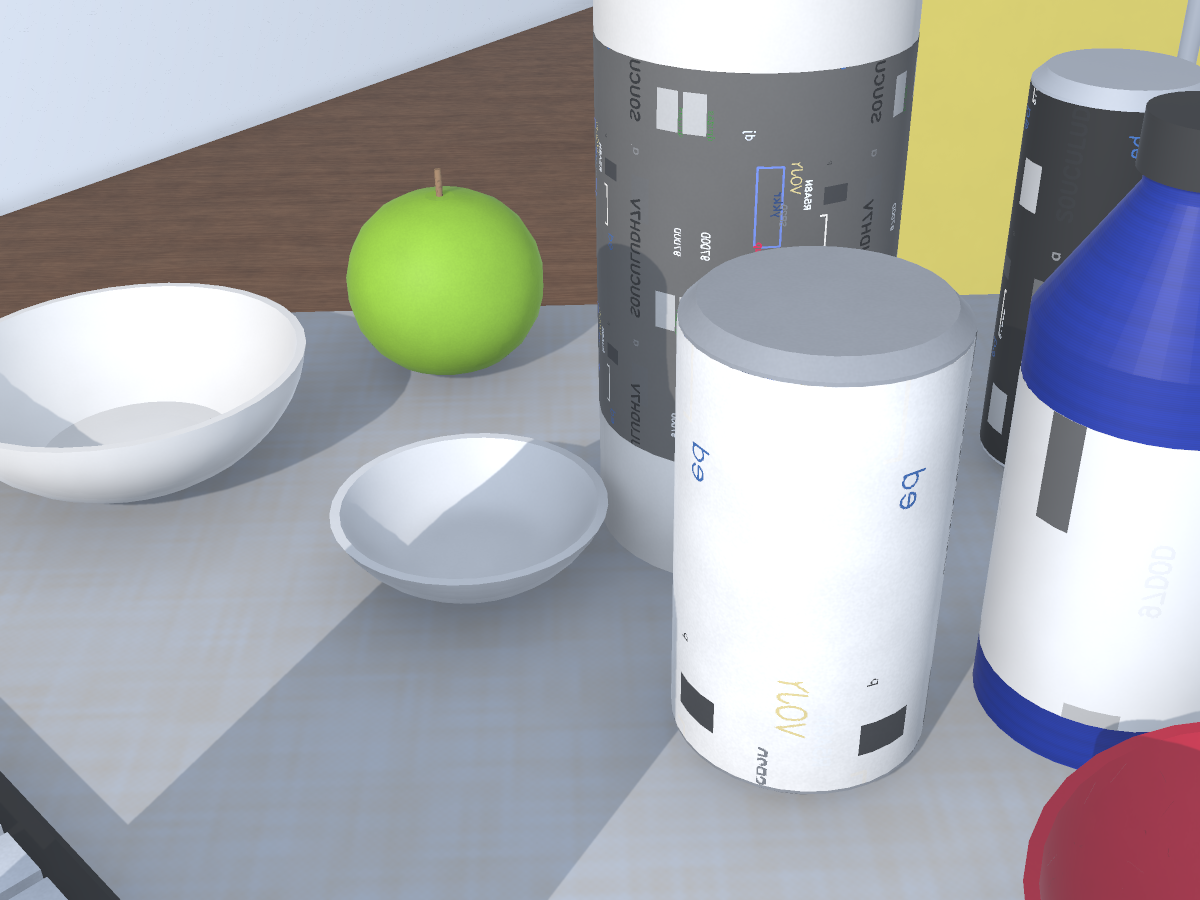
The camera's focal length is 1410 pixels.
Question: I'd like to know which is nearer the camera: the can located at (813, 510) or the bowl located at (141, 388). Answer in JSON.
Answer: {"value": "can"}

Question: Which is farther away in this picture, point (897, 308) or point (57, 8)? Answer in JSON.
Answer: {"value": "point (57, 8)"}

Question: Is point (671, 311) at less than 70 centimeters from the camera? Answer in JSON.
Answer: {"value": true}

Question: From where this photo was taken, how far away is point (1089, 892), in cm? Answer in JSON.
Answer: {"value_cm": 29.4}

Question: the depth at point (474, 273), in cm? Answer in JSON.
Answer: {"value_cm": 50.2}

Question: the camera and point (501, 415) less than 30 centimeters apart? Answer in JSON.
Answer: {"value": false}

